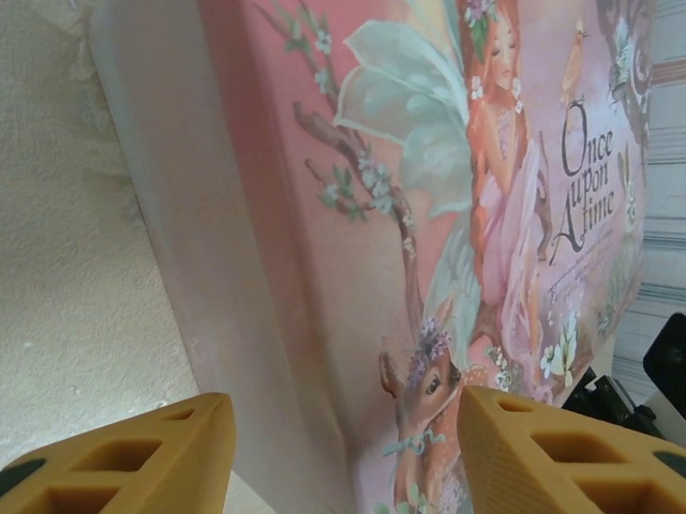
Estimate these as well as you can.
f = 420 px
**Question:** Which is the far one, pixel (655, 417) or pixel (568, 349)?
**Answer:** pixel (655, 417)

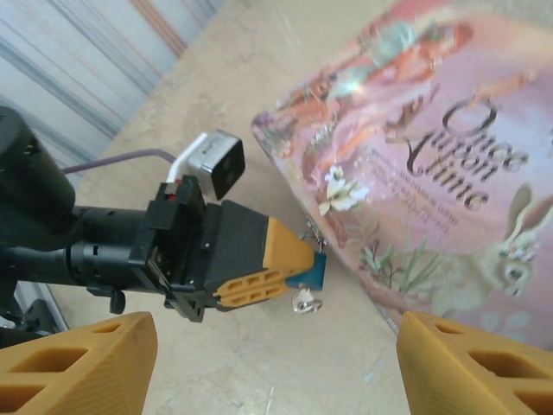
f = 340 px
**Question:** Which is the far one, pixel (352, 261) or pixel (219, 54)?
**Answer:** pixel (219, 54)

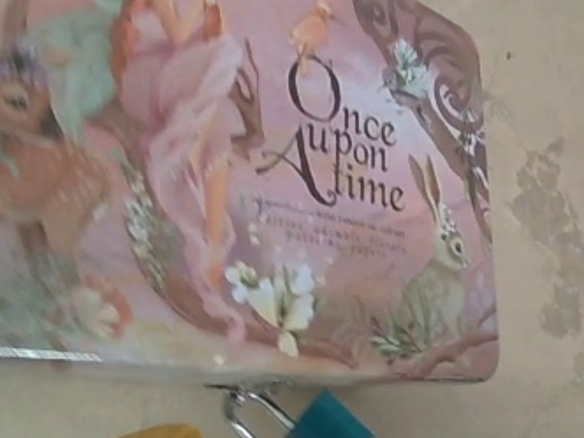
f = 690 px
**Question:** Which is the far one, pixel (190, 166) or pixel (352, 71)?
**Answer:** pixel (352, 71)

